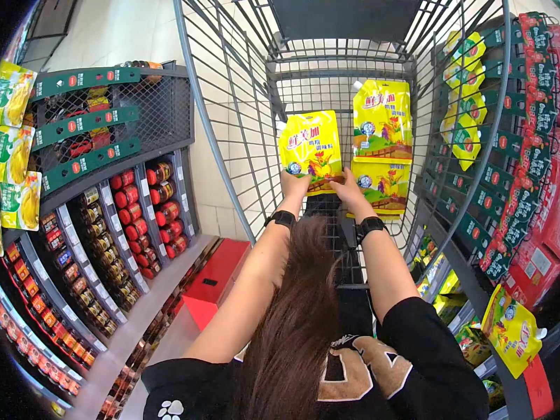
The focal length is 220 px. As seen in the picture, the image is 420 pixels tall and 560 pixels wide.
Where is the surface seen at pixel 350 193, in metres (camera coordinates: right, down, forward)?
(0.161, -0.036, 0.470)

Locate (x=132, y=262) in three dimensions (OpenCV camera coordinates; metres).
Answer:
(-0.678, 0.246, 0.797)

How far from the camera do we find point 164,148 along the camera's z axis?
919 mm

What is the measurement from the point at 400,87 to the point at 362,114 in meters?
0.150

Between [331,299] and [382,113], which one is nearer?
[331,299]

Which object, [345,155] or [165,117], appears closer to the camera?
[345,155]

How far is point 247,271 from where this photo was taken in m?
0.316

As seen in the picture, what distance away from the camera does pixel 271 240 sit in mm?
362

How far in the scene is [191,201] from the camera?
1232 millimetres

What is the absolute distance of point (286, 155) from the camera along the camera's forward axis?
0.583m

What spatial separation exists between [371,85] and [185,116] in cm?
93.7

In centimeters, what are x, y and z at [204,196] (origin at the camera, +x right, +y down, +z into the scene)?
(-46.5, -7.6, 125.7)

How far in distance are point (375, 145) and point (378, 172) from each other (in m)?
0.073

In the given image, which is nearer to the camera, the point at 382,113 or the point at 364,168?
the point at 382,113

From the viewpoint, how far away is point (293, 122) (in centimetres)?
55.0

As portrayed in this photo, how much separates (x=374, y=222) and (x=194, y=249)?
1.149 meters

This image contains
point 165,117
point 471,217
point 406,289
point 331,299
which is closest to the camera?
point 331,299

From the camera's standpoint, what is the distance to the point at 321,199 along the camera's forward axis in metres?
1.015

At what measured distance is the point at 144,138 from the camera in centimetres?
75.5

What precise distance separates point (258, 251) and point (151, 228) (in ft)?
2.781

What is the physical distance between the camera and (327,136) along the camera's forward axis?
1.772ft

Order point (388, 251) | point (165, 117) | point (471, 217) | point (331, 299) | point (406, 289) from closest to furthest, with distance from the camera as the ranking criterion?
point (331, 299) < point (406, 289) < point (388, 251) < point (471, 217) < point (165, 117)

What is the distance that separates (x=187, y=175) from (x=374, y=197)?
3.320ft
